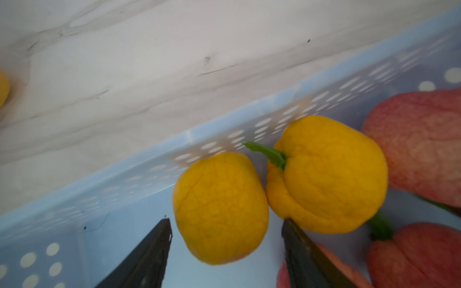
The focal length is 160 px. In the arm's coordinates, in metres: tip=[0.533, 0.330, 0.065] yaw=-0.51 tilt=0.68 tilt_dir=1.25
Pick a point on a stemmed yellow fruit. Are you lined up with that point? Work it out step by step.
Stemmed yellow fruit: at (327, 175)
Spot straight below the gripper: (233, 213)
Offset right in the image ≈ 0.051 m
Offset up in the image ≈ 0.031 m
Image right, in the arm's axes = (cos(yaw), sin(yaw)) = (cos(-0.51), sin(-0.51)) = (0.873, -0.488)
Image up, in the arm's axes = (-sin(yaw), cos(yaw)) = (0.488, 0.873)
Move = offset right × image right + offset up × image up = 0.051 × (0.873, -0.488) + 0.031 × (0.488, 0.873) = (0.060, 0.002) m
New position = tip + move = (0.533, 0.330) + (0.060, 0.002) = (0.593, 0.332) m
Length of the move = √(0.060² + 0.002²) = 0.060 m
Lined up (within 0.02 m)? 0.060 ≥ 0.02, so no
